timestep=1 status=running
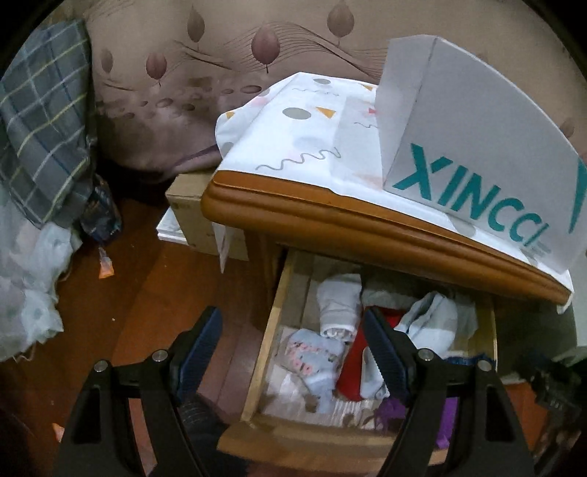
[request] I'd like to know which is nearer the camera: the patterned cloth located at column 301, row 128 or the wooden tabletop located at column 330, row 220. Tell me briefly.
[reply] The wooden tabletop is closer to the camera.
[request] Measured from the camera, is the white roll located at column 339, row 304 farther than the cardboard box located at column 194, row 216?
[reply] No
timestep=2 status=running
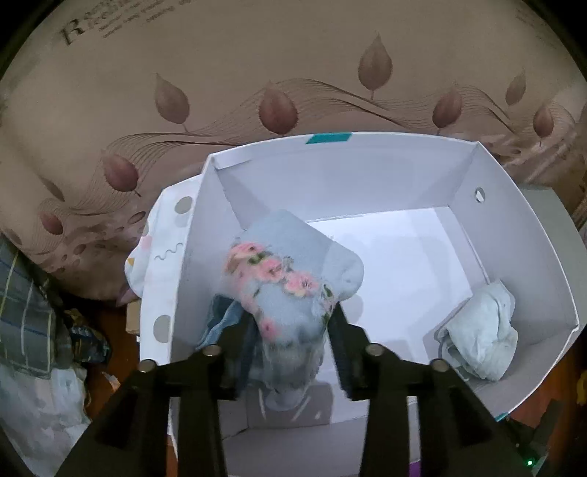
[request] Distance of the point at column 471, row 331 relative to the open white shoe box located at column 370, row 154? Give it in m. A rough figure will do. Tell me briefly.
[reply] ~0.18 meters
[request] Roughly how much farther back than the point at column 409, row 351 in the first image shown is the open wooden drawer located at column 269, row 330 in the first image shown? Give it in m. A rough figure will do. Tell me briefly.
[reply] The gap is 0.17 meters.
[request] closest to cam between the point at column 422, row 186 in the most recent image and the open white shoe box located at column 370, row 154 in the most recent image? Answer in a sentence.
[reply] It's the open white shoe box located at column 370, row 154 in the most recent image.
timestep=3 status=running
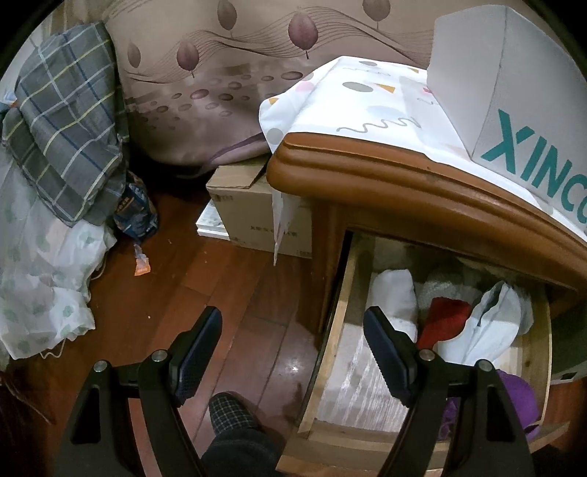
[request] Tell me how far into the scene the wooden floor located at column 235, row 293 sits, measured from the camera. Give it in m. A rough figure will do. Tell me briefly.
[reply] That's 0.59 meters.
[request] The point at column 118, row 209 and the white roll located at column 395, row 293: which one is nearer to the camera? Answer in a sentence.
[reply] The white roll located at column 395, row 293 is in front.
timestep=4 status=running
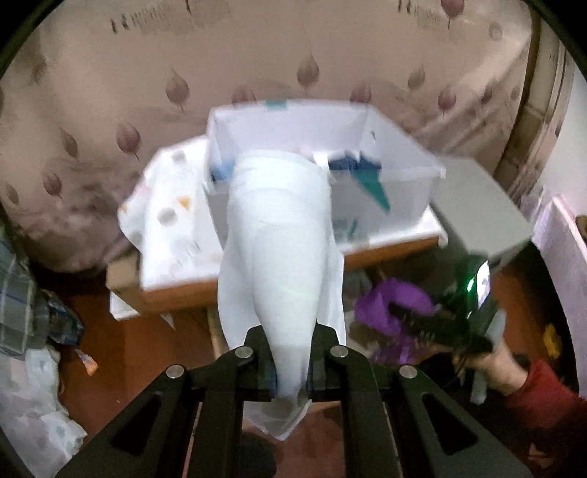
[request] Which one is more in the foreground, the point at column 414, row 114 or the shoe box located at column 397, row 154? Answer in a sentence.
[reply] The nearer one is the shoe box located at column 397, row 154.
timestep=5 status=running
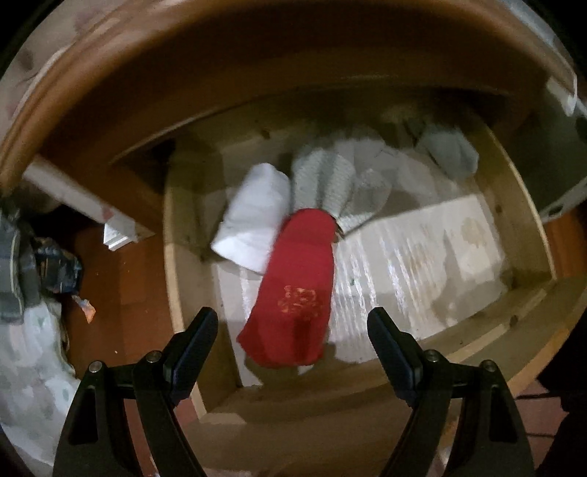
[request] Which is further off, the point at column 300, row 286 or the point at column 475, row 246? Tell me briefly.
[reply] The point at column 475, row 246.
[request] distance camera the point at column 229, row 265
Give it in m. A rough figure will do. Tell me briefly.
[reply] Depth: 0.22 meters.
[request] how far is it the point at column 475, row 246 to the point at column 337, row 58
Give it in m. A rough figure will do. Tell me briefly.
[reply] It comes to 0.24 meters.
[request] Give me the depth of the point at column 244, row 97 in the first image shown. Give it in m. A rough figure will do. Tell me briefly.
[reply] 0.41 meters.
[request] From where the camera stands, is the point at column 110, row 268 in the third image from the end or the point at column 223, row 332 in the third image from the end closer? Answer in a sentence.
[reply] The point at column 223, row 332 in the third image from the end is nearer the lens.
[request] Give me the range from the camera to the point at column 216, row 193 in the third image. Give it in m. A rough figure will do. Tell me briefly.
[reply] Roughly 0.49 meters from the viewpoint.
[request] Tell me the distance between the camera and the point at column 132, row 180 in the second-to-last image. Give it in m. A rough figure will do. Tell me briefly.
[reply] Depth: 0.46 meters.
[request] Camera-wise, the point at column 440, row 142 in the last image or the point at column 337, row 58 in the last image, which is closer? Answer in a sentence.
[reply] The point at column 337, row 58 in the last image is nearer the lens.
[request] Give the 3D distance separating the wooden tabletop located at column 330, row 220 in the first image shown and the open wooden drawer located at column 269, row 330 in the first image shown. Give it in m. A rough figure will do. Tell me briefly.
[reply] approx 0.16 meters
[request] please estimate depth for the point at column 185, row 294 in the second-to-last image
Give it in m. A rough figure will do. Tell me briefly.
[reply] Looks like 0.25 meters.
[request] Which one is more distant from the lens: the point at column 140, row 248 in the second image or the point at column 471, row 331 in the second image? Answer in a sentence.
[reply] I'd go with the point at column 140, row 248 in the second image.
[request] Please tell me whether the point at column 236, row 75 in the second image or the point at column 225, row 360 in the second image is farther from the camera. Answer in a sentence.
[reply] The point at column 236, row 75 in the second image is further away.
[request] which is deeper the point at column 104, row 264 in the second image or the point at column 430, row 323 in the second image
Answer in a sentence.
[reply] The more distant is the point at column 104, row 264 in the second image.
